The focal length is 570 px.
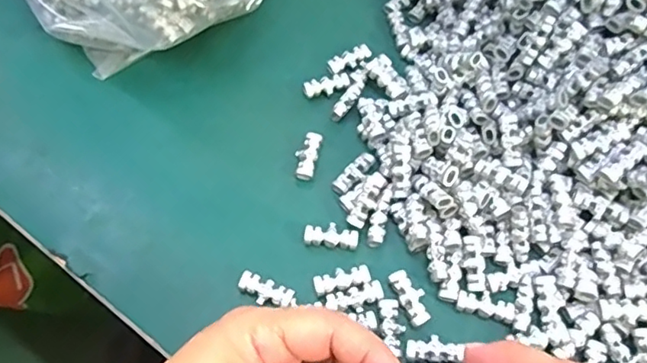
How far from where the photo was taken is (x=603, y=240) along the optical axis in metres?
0.310

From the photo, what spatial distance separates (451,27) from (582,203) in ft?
0.464

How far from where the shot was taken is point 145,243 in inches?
12.83

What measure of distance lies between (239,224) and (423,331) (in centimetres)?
11.8

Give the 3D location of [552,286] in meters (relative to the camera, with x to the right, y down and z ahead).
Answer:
(0.120, 0.055, 0.303)

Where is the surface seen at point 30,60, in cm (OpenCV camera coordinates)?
(-19.4, -8.0, 37.9)

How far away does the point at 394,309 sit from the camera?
0.303 m

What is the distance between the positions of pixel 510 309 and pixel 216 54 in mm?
248

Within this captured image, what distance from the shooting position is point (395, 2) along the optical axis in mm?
407

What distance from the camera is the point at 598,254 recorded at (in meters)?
0.310

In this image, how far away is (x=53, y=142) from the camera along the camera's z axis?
0.352m

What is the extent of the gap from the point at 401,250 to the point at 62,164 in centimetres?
20.8

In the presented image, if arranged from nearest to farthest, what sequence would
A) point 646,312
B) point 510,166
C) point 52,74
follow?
point 646,312
point 510,166
point 52,74

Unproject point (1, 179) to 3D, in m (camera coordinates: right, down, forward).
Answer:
(-0.190, -0.001, 0.340)

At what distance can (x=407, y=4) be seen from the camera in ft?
1.335

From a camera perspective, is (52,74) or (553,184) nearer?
(553,184)

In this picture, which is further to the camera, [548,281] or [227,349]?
[548,281]

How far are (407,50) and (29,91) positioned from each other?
24.7 centimetres

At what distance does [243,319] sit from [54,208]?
16.6 centimetres

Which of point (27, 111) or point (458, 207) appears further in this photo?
point (27, 111)

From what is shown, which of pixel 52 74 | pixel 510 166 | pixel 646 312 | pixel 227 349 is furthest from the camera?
pixel 52 74

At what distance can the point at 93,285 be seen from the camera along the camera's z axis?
313mm

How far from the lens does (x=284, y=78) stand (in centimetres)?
37.9
